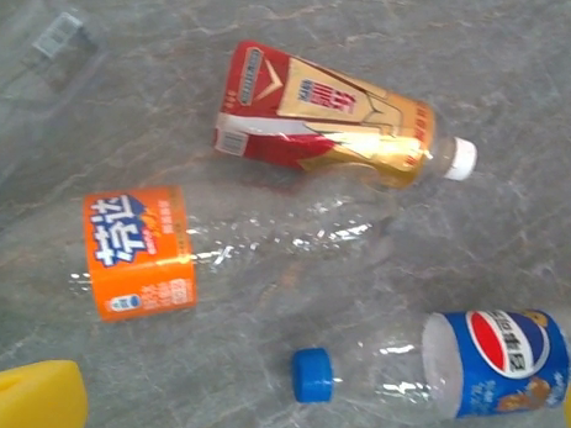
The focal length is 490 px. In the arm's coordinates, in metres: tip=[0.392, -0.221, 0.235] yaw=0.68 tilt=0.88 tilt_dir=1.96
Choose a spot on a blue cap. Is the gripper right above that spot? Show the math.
Blue cap: at (312, 368)
Where the gripper would land: (211, 395)
Gap right in the picture ≈ 0.050 m
Gap up in the picture ≈ 0.014 m
Picture right, in the arm's axes = (cos(yaw), sin(yaw)) = (cos(0.68), sin(0.68)) = (0.778, 0.629)
Picture up, in the arm's axes = (-sin(yaw), cos(yaw)) = (-0.629, 0.778)
Move = gap right * picture right + gap up * picture up = 0.050 * (0.778, 0.629) + 0.014 * (-0.629, 0.778) = (0.030, 0.042) m
New position = tip + move = (0.392, -0.221) + (0.030, 0.042) = (0.422, -0.179) m
Length of the move = sqrt(0.030^2 + 0.042^2) = 0.052 m
Lined up (within 0.02 m)? 0.052 >= 0.02, so no
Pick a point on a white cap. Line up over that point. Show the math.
White cap: at (465, 158)
Where the gripper would land: (211, 395)
Gap right in the picture ≈ 0.161 m
Gap up in the picture ≈ 0.156 m
Picture right, in the arm's axes = (cos(yaw), sin(yaw)) = (cos(0.68), sin(0.68)) = (0.778, 0.629)
Picture up, in the arm's axes = (-sin(yaw), cos(yaw)) = (-0.629, 0.778)
Move = gap right * picture right + gap up * picture up = 0.161 * (0.778, 0.629) + 0.156 * (-0.629, 0.778) = (0.027, 0.223) m
New position = tip + move = (0.392, -0.221) + (0.027, 0.223) = (0.419, 0.002) m
Length of the move = sqrt(0.027^2 + 0.223^2) = 0.225 m
Lined up before the move (within 0.02 m)? 0.225 >= 0.02, so no
